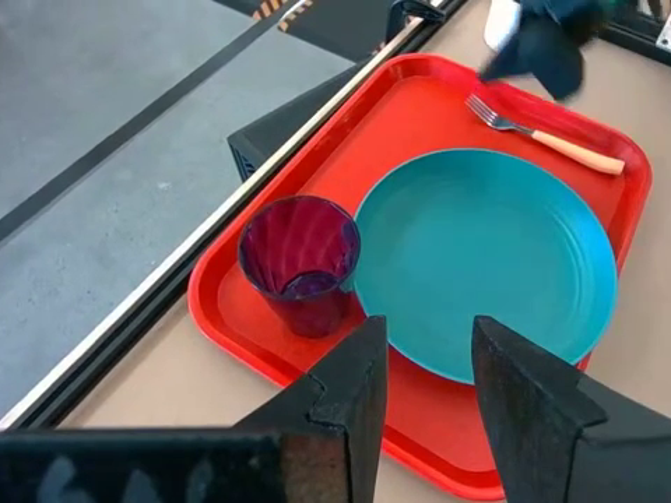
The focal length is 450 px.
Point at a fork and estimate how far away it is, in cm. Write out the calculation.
Position in the image: (601, 162)
Edge pixels: (467, 104), (620, 172)
Apparent span = sqrt((620 - 467)^2 + (172 - 104)^2) = 167 px
True span ≈ 20.1 cm
Distance from the camera = focal length * true span / apparent span = 450 * 20.1 / 167 = 54.2 cm
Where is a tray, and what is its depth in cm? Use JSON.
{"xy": [406, 118], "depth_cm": 56.8}
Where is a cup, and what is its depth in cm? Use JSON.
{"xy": [299, 238], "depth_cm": 40.1}
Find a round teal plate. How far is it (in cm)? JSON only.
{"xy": [487, 243], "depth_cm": 46.6}
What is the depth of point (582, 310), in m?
0.428
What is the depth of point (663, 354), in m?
0.434
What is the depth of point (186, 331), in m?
0.423
